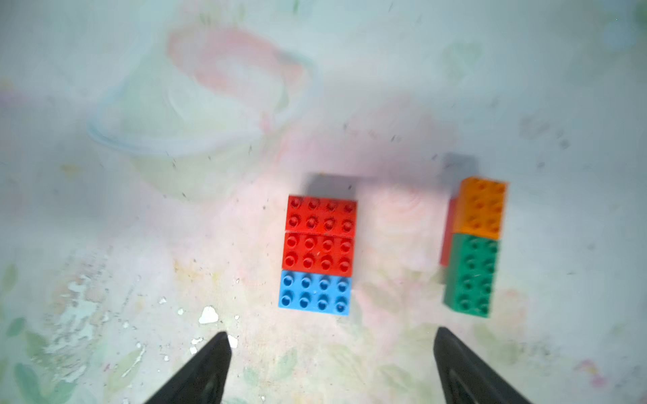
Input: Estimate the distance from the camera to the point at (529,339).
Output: 23 cm.
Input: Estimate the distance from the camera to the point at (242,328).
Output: 24 cm.
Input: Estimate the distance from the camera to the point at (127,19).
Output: 28 cm.
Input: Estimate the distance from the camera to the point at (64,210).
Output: 27 cm.
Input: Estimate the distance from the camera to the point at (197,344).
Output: 25 cm.
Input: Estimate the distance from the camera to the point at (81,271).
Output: 26 cm.
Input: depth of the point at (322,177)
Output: 25 cm.
